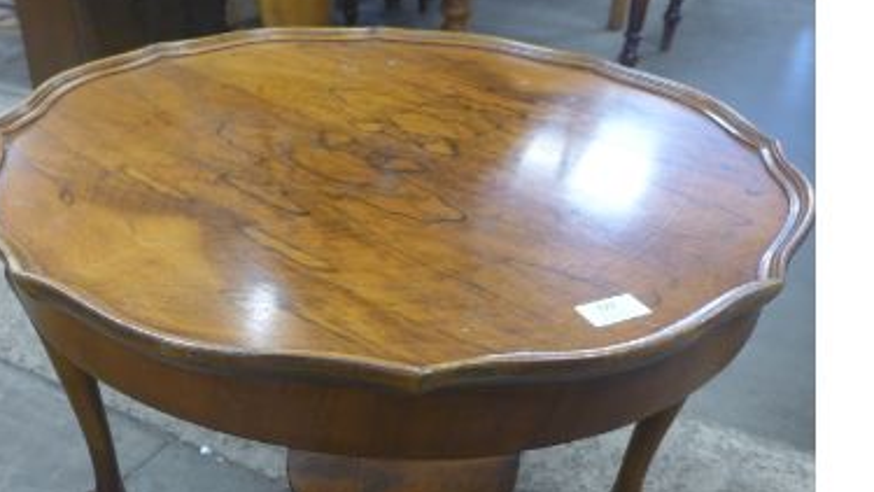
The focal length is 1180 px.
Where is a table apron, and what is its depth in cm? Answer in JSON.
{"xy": [388, 406], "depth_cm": 83.2}
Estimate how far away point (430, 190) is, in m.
1.03
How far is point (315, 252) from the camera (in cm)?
94.0
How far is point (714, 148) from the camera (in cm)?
110.5
